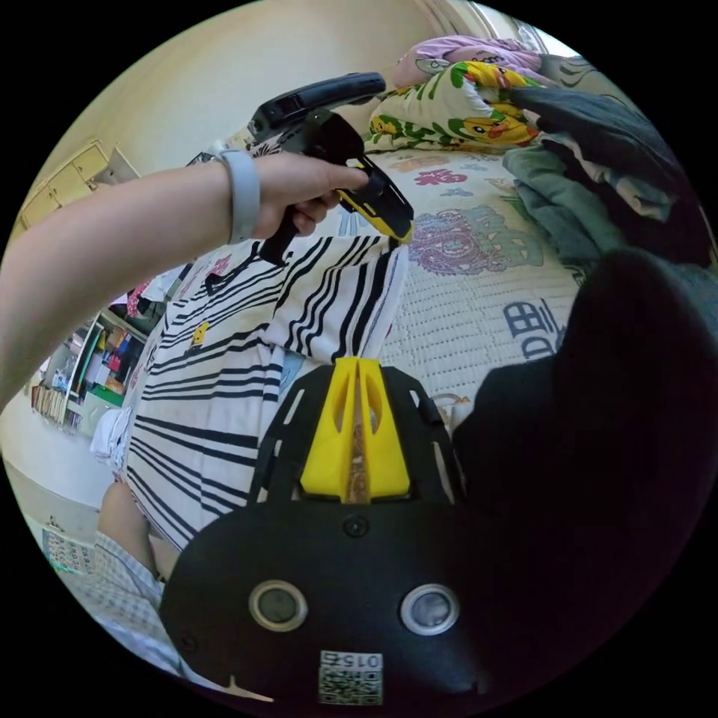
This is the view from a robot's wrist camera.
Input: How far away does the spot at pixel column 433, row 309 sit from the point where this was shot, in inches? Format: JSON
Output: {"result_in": 7.1}
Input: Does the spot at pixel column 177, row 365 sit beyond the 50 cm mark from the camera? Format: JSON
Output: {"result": false}
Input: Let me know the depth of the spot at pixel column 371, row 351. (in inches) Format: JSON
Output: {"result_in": 7.2}
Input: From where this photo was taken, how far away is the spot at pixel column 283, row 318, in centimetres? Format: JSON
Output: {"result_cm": 24.2}
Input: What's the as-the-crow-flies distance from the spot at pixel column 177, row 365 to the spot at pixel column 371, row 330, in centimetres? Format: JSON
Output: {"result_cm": 40.3}
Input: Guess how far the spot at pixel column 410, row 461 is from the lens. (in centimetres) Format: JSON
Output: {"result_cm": 6.5}
